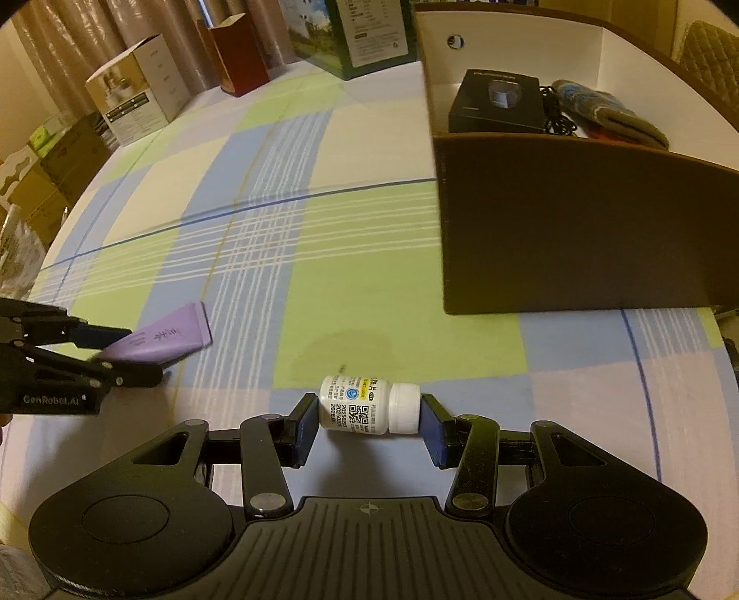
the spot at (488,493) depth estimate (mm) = 60
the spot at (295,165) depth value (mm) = 317
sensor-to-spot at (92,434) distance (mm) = 202
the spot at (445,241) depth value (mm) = 147
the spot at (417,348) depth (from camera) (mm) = 195
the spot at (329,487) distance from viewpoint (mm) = 162
